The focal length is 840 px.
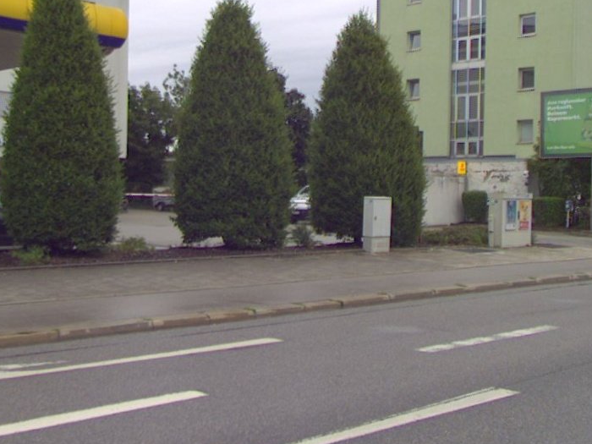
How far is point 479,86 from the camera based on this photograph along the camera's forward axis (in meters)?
60.2

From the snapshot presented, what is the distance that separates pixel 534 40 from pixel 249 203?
134 feet

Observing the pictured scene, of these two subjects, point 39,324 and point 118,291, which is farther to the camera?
point 118,291

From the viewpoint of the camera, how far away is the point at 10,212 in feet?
51.2

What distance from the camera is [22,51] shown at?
51.5 feet

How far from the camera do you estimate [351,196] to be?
22390 millimetres

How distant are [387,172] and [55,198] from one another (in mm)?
9885

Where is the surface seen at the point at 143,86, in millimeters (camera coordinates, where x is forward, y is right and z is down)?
(59999, -11122, -9483)

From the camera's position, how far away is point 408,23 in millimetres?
61080

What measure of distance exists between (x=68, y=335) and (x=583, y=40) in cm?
5035

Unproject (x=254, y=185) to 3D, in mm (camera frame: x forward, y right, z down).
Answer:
(18916, -945, -795)

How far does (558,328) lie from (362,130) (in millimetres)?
12191

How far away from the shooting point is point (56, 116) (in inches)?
598

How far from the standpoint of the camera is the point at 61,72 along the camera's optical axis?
50.7ft

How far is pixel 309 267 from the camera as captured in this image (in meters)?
16.9

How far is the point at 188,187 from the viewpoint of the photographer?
64.2 feet

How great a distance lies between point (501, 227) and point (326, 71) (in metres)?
7.26

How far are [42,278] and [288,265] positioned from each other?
5.63 metres

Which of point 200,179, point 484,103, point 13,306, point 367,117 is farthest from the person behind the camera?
point 484,103

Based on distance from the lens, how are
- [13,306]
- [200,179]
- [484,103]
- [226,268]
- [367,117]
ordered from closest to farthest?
[13,306] → [226,268] → [200,179] → [367,117] → [484,103]

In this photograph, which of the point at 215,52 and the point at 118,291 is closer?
the point at 118,291

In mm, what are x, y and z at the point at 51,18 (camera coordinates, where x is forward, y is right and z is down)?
(15567, -4689, -3742)

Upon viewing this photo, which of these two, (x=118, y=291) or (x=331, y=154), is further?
(x=331, y=154)
